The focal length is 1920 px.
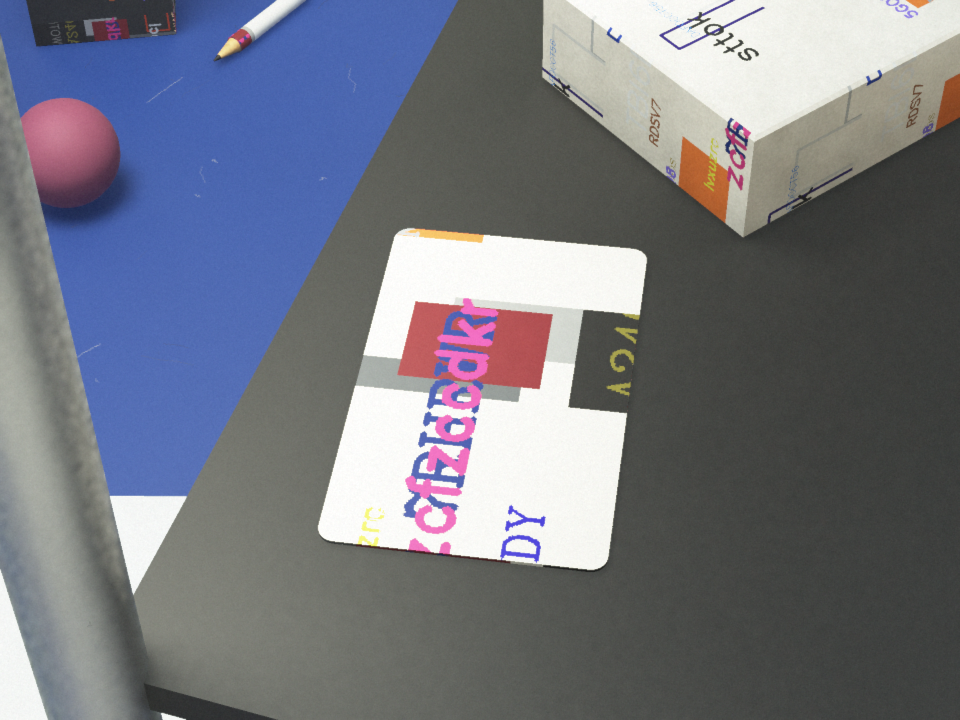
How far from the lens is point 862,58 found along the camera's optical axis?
408mm

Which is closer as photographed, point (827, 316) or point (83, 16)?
point (827, 316)

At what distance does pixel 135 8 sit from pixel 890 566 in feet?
1.65

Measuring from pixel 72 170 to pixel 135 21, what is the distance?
11.4 centimetres

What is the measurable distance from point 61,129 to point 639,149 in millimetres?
316

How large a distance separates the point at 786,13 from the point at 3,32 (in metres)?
0.45

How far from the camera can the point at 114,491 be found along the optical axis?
0.61 metres

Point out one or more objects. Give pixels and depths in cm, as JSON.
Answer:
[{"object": "ball", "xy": [70, 151], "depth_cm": 68.1}]

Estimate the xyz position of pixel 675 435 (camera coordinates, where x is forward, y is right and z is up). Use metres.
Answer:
(0.372, 0.038, -0.015)

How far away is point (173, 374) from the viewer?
2.134 ft

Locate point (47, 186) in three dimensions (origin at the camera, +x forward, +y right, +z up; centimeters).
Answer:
(68.6, -15.5, 6.2)

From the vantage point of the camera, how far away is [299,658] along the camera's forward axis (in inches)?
13.27

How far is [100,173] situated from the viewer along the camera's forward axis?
690mm

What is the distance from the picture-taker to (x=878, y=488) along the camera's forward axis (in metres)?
0.36

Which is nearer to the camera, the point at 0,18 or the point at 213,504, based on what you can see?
the point at 213,504

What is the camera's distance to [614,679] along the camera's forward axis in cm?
33.3

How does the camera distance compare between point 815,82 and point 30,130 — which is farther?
point 30,130

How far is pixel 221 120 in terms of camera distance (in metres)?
0.74
